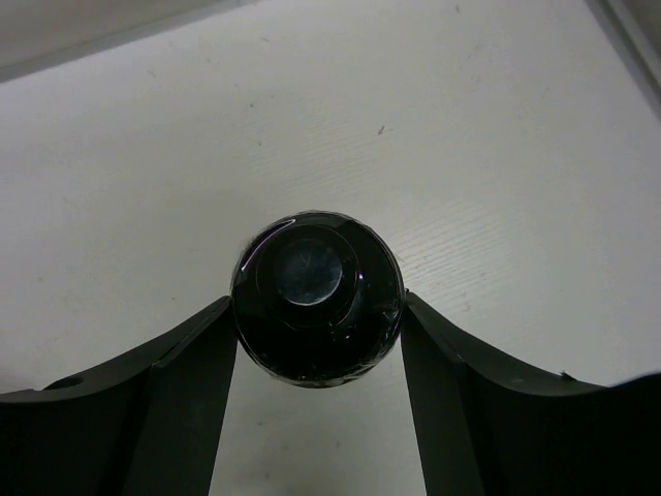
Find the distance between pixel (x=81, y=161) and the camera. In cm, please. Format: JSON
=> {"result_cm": 29.0}
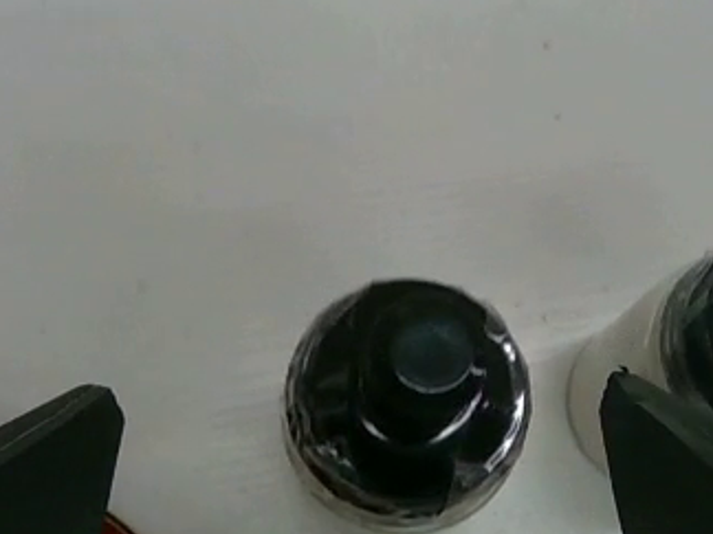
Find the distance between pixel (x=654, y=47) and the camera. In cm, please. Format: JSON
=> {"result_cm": 35.7}
